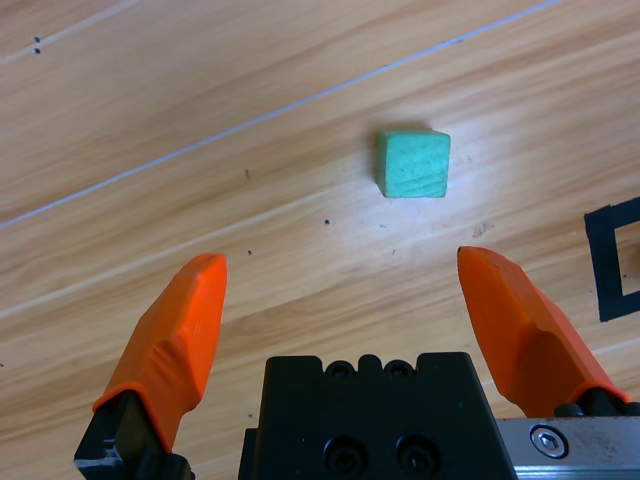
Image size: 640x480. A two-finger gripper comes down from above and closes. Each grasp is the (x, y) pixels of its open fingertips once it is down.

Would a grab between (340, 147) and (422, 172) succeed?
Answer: No

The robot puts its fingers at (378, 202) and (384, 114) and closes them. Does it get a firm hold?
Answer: Yes

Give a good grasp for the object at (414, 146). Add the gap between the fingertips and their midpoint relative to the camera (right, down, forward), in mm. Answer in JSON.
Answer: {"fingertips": [[364, 160], [452, 159]], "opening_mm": 62, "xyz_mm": [63, -59, 278]}

